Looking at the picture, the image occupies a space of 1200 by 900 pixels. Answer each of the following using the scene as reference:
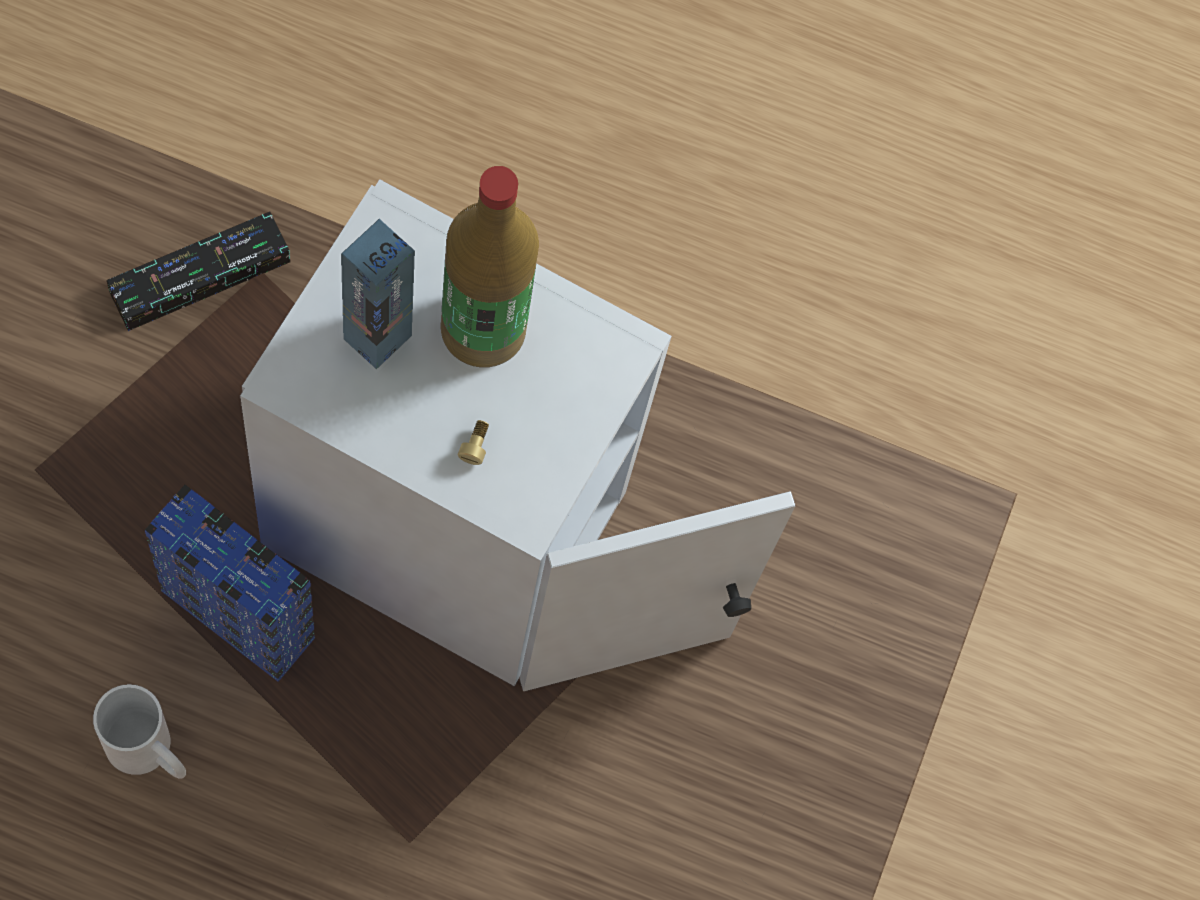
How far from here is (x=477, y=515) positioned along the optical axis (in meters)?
2.240

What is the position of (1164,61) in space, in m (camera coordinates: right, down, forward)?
(0.840, -0.578, 3.865)

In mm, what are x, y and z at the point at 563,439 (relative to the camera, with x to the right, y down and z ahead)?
(-32, -9, 2270)

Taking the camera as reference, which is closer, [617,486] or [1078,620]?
[617,486]

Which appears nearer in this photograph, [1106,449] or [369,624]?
[369,624]

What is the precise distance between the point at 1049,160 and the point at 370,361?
1.782 m

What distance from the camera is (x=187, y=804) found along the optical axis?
101.84 inches

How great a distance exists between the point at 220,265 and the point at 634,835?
0.738 metres

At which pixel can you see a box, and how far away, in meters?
(198,271), 2.736 meters

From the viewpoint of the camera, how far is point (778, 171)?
375.3 centimetres

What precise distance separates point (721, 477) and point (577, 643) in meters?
0.316

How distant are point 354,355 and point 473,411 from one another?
0.381 feet

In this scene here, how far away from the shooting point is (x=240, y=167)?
12.092 feet

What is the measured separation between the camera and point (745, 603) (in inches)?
96.68

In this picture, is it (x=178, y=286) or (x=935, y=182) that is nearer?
(x=178, y=286)

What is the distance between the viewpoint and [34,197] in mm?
2786

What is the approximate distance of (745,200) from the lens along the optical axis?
12.250ft

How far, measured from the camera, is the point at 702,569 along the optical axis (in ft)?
7.824
